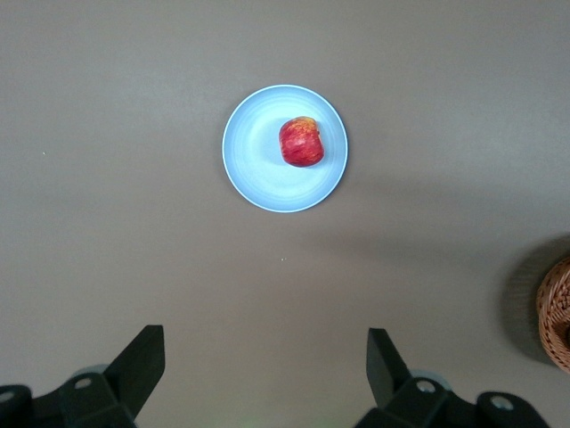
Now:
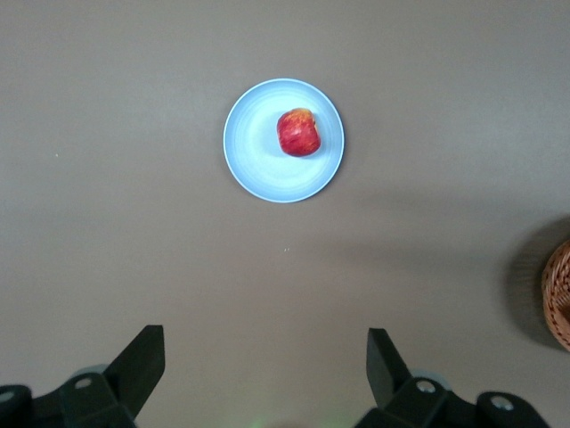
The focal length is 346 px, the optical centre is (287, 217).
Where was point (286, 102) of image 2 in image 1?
[289, 108]
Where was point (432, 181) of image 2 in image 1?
[434, 195]
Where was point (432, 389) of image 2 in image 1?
on the gripper
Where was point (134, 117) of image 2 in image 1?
[129, 117]
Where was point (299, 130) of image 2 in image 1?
[303, 141]
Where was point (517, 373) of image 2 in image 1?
[507, 385]
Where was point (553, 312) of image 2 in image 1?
[548, 331]
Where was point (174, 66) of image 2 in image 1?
[172, 65]
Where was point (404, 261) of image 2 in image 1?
[402, 274]
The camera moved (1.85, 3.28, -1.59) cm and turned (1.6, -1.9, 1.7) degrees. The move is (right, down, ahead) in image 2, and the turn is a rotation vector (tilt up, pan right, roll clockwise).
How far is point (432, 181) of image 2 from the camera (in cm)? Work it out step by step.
Same point in image 1: (434, 195)
Lens distortion: small
Corrected for the turn = (434, 195) rotated by (-1.6, 1.9, -1.7) degrees = (447, 200)
Shift in y = 200 - 181 = 19 px
Pixels from centre = 200 - 217 = -17 px
Depth = (focal length * move down - pixels from centre * move ahead) / shift = (346 * 3.28 - (-17) * (-1.59)) / 19 = (1134.88 - 27.03) / 19 = 1107.85 / 19 = 58.3 cm
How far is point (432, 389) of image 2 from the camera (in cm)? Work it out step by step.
Same point in image 1: it moves with the camera, so can't triangulate
Estimated depth: about 10.3 cm
